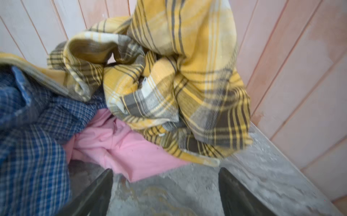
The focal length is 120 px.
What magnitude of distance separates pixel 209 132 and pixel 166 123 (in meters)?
0.072

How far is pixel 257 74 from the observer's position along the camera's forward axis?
1.022ft

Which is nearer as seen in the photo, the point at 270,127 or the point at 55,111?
the point at 55,111

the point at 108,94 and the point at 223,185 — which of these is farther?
the point at 108,94

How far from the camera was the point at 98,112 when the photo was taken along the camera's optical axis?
22.3 centimetres

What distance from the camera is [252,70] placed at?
323 millimetres

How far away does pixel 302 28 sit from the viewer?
22.1 centimetres

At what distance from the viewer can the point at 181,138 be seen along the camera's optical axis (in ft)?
0.645

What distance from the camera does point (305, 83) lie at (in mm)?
224

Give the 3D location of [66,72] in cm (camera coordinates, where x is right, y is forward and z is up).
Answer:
(-15.5, 18.9, 4.9)

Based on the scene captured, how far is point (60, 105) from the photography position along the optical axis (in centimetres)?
16.3

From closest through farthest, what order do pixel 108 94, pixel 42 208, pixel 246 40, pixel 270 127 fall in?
pixel 42 208
pixel 108 94
pixel 270 127
pixel 246 40

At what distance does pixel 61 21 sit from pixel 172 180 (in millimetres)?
507

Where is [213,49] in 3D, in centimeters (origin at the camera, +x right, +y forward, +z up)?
(5.0, 12.8, 5.6)

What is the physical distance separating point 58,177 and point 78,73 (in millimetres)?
133

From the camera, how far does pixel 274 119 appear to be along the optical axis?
0.280 metres

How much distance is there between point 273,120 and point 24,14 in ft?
2.327

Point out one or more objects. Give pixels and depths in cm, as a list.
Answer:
- blue checked shirt [31, 131]: 11.8 cm
- yellow-and-grey plaid [187, 84]: 17.0 cm
